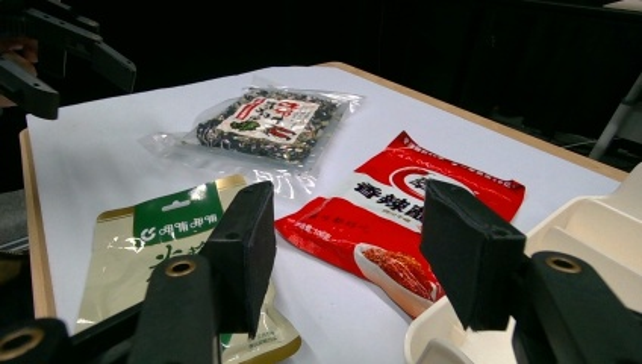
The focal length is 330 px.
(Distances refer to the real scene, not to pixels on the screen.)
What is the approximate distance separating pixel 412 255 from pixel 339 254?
0.054m

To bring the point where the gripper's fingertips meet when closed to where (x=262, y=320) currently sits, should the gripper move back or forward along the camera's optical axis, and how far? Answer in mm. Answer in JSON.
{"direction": "forward", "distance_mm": 94}

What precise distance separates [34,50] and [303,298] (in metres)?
0.311

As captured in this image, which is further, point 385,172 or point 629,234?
point 385,172

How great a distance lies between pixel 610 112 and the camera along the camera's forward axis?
1691 mm

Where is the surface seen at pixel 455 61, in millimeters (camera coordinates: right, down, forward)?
(625, -559, 1522)

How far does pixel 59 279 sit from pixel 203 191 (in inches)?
4.82

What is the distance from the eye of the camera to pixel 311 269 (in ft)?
0.836

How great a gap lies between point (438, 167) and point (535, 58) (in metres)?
1.880

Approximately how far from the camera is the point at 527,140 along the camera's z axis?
457mm

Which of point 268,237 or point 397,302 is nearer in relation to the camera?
point 268,237

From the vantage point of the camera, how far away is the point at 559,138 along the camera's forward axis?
1.865 m

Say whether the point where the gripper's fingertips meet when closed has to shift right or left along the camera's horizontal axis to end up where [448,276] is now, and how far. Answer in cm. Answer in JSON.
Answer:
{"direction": "right", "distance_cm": 2.5}

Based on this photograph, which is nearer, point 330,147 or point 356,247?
point 356,247

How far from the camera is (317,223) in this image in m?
0.272

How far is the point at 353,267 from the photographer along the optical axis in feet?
0.814

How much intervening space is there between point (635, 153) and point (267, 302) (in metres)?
2.076

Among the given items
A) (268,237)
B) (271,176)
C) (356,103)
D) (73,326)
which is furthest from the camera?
(356,103)

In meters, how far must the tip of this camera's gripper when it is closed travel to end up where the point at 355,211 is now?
0.175

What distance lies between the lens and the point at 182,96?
0.526m

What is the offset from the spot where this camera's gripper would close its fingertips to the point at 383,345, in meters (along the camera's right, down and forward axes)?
(0.031, 0.097, 0.095)

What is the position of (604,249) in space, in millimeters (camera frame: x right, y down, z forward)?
(199, 47, 228)

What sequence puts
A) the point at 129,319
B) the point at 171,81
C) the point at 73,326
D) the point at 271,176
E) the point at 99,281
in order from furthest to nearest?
the point at 171,81 → the point at 271,176 → the point at 99,281 → the point at 73,326 → the point at 129,319

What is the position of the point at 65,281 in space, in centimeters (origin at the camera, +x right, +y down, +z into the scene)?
(-18.9, 7.4, 24.3)

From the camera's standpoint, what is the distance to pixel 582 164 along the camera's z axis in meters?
0.393

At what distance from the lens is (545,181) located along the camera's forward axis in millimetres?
361

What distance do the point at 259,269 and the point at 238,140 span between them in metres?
0.323
